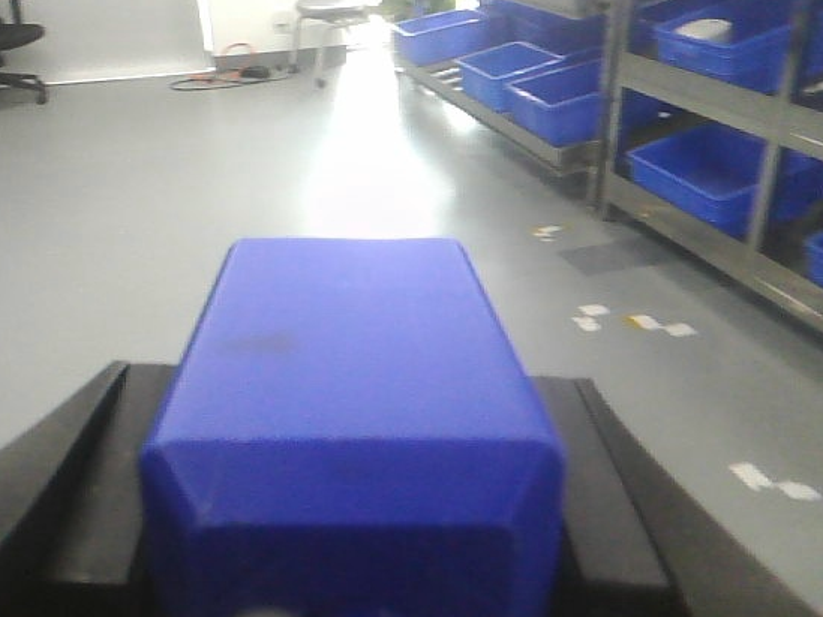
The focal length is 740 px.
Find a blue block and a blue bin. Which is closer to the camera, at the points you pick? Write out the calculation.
Blue block: at (354, 454), depth ≈ 7.4 cm
Blue bin: at (523, 60), depth ≈ 316.6 cm
Compare the depths: 7.4 < 316.6
Closer to the camera: blue block
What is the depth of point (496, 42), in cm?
377.2
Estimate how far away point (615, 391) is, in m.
1.699
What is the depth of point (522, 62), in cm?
317.2
